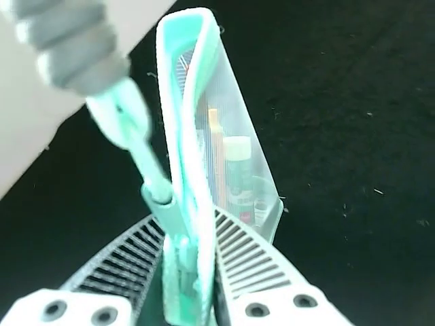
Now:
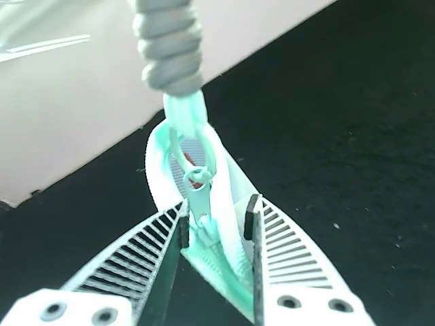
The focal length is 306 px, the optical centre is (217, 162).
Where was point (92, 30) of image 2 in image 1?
out of view
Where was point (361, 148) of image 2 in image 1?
[288, 123]
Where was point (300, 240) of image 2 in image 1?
on the gripper
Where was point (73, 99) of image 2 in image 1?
out of view
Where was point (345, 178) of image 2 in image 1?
[281, 158]
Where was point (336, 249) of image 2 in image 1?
[291, 234]
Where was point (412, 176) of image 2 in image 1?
[341, 141]
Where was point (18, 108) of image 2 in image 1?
out of view
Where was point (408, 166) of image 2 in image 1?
[335, 132]
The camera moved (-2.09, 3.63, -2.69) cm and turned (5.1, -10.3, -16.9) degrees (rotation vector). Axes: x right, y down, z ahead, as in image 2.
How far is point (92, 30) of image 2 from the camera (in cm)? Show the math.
Same point in image 1: out of view, so can't triangulate
Estimated depth ~ 51.1 cm
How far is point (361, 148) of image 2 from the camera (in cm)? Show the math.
Same point in image 1: (288, 123)
Lens distortion: small
Corrected for the turn = (288, 123) rotated by (-5.1, 10.3, 16.9) degrees = (353, 180)
Disparity in y = 180 - 148 = 32 px
Pixels from centre = 180 - 162 = 18 px
Depth = (focal length * move down - pixels from centre * move ahead) / disparity = (306 * 3.63 - 18 * (-2.69)) / 32 = (1110.78 - (-48.42)) / 32 = 1159.2 / 32 = 36.2 cm
